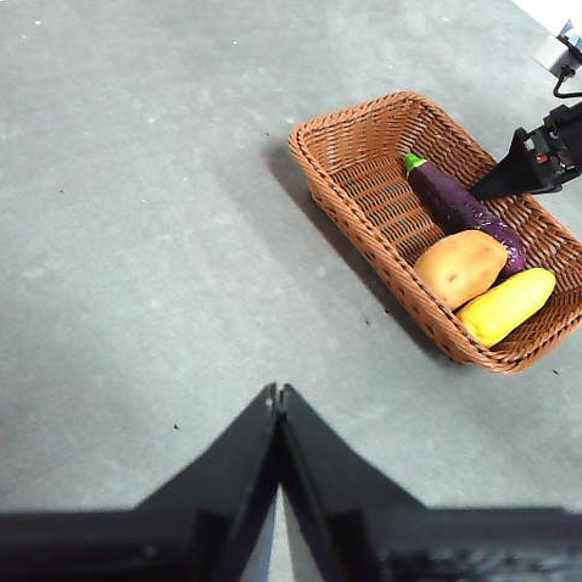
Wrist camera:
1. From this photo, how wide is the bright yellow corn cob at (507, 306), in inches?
1.5
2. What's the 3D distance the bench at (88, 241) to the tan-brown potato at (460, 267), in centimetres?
31.8
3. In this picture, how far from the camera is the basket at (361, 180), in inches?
22.9
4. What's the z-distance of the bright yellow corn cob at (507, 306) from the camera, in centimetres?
46.0
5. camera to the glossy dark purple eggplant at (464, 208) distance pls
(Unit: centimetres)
53.2
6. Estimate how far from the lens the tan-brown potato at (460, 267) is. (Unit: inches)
18.5
